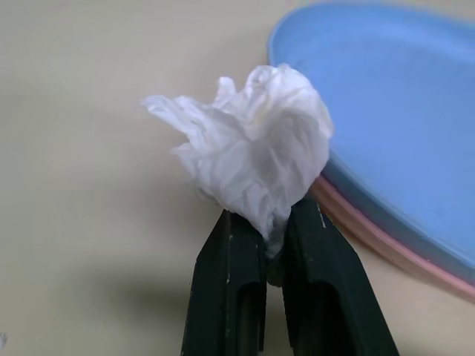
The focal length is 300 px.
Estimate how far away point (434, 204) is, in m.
0.121
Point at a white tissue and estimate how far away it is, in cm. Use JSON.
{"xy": [254, 155], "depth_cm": 7.4}
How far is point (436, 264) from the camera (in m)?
0.099
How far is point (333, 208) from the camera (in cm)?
10.4
